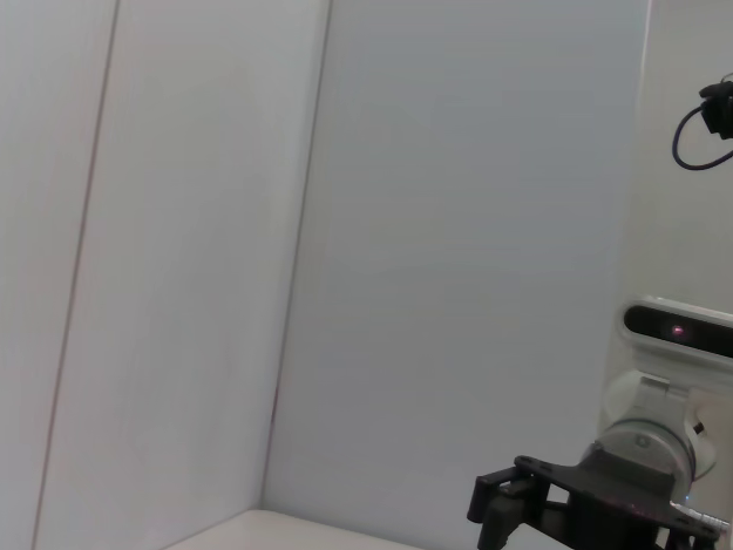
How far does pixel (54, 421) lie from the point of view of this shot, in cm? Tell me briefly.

52.8 cm, roughly.

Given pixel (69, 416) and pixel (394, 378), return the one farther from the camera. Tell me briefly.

Pixel (394, 378) is further away.

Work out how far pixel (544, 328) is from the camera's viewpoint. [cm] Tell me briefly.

78.2 cm.

